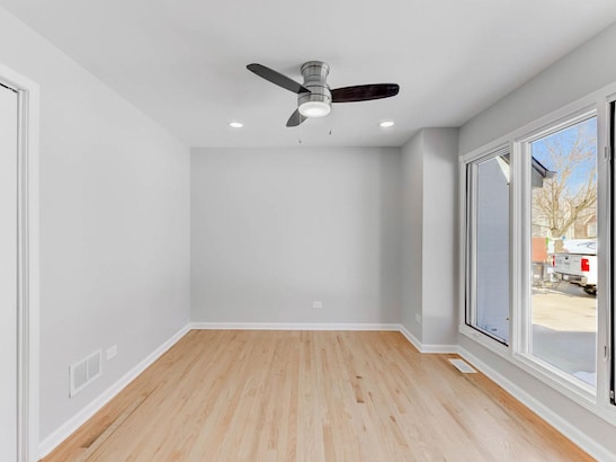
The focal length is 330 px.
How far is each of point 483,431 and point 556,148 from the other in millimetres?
2163

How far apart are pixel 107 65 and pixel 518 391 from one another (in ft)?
13.5

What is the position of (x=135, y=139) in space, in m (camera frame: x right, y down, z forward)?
(-1.67, -0.89, 3.13)

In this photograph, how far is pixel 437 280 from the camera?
12.8 feet

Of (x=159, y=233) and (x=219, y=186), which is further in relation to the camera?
(x=219, y=186)

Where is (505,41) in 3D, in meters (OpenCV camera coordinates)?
(1.24, -1.20, 2.12)

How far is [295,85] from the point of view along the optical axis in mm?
2201

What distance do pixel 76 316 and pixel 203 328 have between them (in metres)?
2.54

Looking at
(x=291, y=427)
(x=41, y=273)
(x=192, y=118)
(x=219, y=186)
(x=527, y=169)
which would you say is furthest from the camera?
(x=219, y=186)

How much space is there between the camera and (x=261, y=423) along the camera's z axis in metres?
2.38

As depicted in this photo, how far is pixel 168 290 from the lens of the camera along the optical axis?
3.96 meters

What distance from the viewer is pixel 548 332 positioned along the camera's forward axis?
8.71ft

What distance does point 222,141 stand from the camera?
4.38m

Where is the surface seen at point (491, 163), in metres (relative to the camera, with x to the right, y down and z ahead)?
(1.87, -0.68, 3.41)

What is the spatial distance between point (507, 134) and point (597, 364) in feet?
6.24

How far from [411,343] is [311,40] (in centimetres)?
360

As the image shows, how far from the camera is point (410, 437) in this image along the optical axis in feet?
7.39

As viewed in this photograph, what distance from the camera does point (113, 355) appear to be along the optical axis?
276cm

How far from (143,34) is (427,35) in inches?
68.7

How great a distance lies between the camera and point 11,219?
1.82 meters

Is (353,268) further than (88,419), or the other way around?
(353,268)

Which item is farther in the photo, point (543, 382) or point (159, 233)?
point (159, 233)

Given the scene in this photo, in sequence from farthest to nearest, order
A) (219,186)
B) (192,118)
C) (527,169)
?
(219,186) > (192,118) > (527,169)
